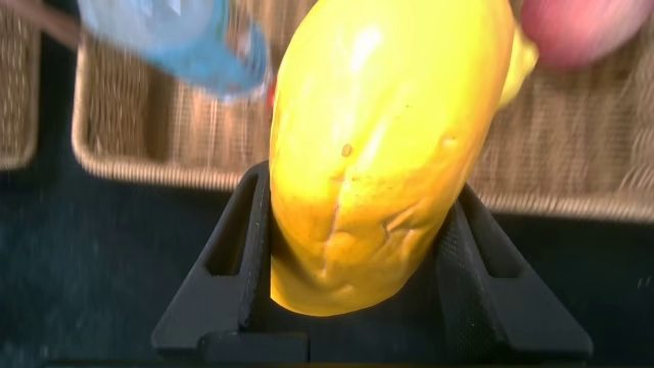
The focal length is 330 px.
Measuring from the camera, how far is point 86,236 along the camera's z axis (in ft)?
0.992

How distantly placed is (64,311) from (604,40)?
0.465 meters

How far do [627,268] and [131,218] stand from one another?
40.0cm

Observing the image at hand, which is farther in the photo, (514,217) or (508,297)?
(514,217)

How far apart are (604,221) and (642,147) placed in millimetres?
56

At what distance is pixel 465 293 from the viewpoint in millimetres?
93

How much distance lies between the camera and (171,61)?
0.178 metres

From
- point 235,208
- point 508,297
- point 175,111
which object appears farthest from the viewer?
point 175,111

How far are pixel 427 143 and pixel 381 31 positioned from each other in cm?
2.9

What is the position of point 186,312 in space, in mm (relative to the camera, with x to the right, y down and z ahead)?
(-33, 30, 78)

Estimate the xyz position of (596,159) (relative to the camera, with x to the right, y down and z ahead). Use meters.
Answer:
(0.199, -0.020, 0.240)

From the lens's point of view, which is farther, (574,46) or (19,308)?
(19,308)

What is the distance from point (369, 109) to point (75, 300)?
351 millimetres

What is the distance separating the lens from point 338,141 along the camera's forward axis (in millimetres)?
84

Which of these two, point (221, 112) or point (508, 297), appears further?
point (221, 112)

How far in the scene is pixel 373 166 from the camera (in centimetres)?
8.4

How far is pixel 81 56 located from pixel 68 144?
11.9 cm

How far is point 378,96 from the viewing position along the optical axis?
79 mm

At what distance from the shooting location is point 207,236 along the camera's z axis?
28.6 cm

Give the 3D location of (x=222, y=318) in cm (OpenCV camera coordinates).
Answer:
(-2.4, 3.0, 7.7)

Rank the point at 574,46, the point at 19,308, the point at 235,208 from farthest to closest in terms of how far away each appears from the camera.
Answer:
1. the point at 19,308
2. the point at 574,46
3. the point at 235,208

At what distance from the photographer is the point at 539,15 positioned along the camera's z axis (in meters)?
0.202

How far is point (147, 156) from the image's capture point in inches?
11.15
